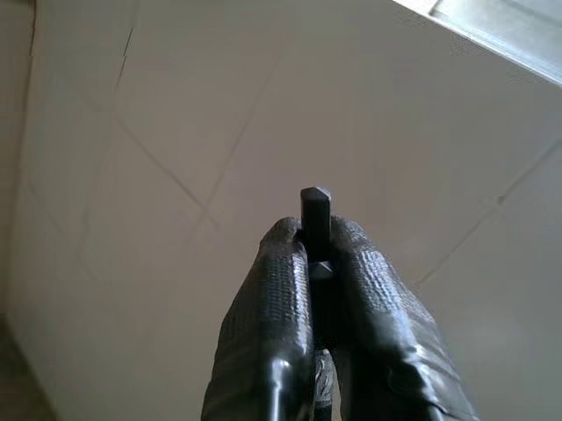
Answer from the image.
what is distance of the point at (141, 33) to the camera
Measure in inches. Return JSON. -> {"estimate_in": 16.4}
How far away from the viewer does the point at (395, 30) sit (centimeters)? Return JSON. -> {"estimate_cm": 24.4}
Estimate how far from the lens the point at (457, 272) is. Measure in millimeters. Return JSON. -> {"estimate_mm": 247}
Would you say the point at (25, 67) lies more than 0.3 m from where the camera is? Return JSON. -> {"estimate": true}
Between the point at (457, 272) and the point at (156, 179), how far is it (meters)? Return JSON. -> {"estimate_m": 0.354}
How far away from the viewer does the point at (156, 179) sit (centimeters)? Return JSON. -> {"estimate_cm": 44.8}
